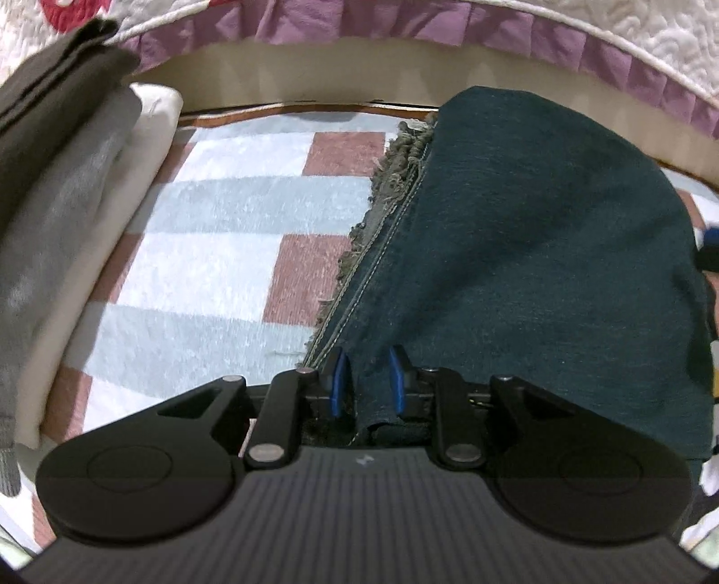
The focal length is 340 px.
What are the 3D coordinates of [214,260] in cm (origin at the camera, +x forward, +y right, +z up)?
(23.6, -11.1, 1.4)

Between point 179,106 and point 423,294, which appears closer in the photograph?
point 423,294

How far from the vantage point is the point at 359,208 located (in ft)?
0.837

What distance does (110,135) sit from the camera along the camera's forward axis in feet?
0.665

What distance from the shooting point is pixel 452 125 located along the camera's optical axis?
0.601 feet

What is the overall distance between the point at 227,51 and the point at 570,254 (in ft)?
1.231

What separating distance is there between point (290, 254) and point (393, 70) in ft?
0.723

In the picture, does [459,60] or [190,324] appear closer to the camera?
[190,324]

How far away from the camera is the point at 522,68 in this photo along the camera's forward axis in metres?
0.263

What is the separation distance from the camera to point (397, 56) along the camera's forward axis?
28.3 centimetres

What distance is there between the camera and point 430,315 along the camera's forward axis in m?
0.147

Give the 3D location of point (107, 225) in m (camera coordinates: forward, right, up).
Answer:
(0.229, -0.222, 0.047)

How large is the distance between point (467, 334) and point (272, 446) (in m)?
0.104

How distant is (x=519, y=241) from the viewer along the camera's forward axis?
15.4 cm

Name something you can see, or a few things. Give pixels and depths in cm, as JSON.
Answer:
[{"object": "checked mat", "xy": [216, 234], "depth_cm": 24.9}]

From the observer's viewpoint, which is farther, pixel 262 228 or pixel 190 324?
pixel 262 228

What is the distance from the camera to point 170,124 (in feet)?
0.943
